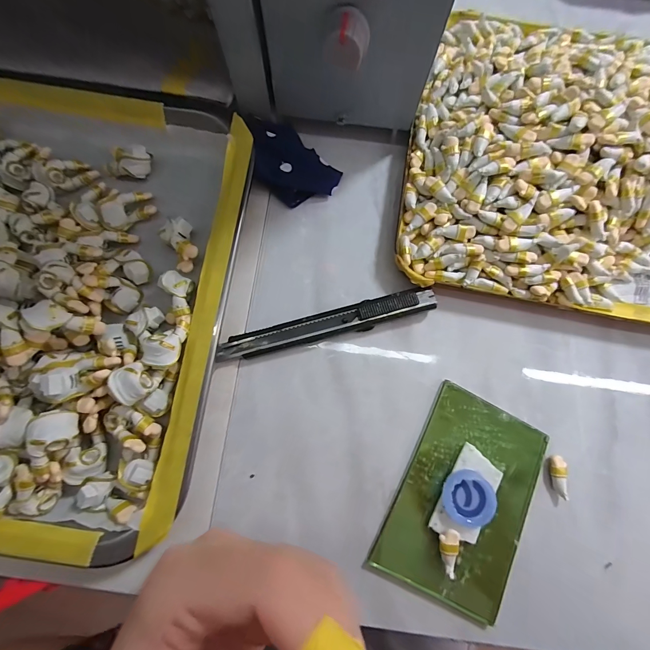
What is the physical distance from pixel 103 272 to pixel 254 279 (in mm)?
83

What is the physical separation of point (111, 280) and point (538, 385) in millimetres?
253

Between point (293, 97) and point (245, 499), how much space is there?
0.24m

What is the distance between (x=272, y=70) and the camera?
0.18 metres

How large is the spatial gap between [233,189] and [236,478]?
166mm

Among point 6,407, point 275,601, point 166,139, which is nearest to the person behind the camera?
point 275,601

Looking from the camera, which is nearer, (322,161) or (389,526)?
(389,526)

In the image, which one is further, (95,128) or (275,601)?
(95,128)

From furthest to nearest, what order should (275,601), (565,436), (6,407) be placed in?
(565,436) → (6,407) → (275,601)

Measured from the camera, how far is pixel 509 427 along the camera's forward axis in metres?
0.18

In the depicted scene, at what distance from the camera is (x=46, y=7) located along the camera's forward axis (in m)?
0.23

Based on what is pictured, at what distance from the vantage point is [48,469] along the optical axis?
0.510 ft

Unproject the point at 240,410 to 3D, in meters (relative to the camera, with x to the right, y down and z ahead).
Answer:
(-0.049, 0.050, 0.190)

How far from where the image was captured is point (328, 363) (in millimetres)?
195

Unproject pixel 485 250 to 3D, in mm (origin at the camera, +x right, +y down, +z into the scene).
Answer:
(94, -43, 191)

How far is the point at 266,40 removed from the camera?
0.554ft

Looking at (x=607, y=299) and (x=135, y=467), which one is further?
(x=607, y=299)

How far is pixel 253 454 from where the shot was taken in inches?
7.31

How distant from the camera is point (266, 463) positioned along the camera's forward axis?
0.19 meters

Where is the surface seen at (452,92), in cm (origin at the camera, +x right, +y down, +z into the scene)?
(8.1, -14.8, 20.8)

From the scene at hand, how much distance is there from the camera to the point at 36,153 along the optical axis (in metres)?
0.20

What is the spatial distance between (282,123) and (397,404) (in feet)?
0.64

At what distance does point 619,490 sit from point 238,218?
265 millimetres
